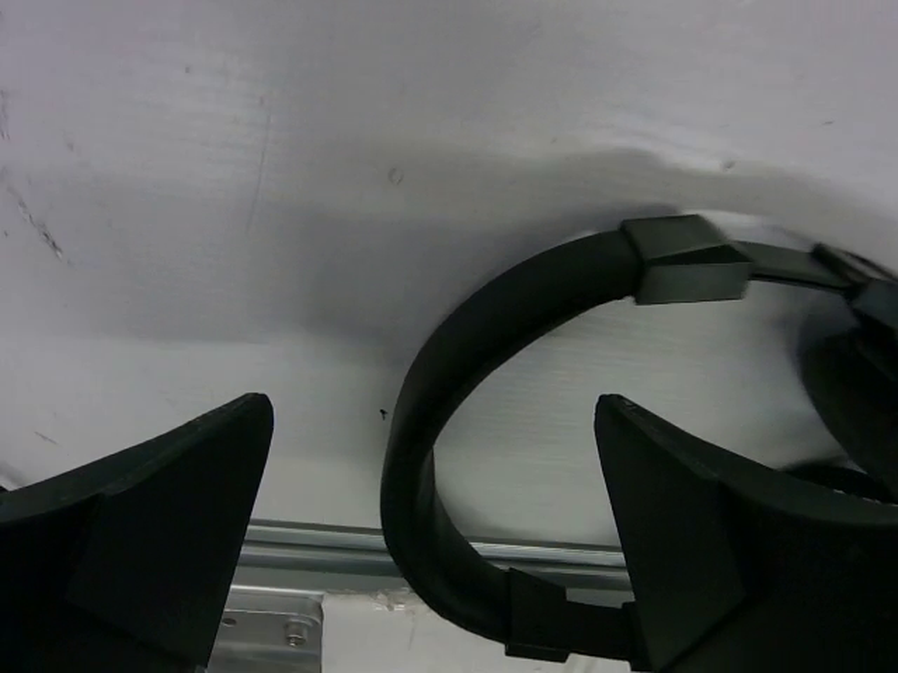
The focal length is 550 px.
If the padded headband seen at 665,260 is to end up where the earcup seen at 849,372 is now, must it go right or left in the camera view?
right

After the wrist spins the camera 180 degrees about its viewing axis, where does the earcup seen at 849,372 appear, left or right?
left

